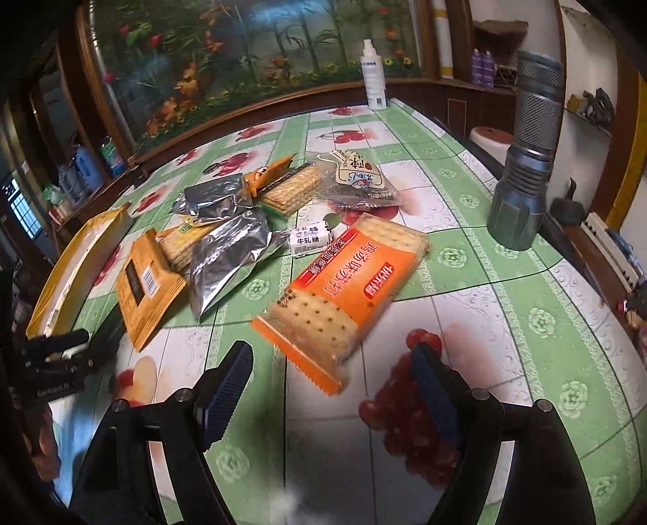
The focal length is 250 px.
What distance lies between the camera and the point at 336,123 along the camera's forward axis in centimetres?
41.3

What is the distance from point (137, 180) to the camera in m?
0.506

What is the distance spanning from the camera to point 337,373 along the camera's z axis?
12.2 centimetres

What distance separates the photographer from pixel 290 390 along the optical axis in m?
0.129

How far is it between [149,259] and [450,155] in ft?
1.163

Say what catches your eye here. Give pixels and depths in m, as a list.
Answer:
- white wrapped candy (309,238): 0.184 m

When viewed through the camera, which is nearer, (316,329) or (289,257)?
(316,329)

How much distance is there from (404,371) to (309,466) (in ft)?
0.237

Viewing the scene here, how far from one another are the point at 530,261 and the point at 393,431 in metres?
0.160

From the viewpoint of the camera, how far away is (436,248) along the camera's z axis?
175mm

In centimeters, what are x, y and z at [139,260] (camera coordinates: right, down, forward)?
(-17.6, -1.7, 18.0)

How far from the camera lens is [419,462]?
0.091 m

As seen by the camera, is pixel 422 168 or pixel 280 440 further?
pixel 422 168

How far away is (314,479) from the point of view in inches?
3.73

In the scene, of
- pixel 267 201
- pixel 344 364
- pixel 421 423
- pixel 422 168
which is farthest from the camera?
pixel 422 168

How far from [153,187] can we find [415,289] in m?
0.598

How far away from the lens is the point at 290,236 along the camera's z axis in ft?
0.623

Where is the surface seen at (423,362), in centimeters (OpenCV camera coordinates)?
(3.9, 3.5, 9.5)
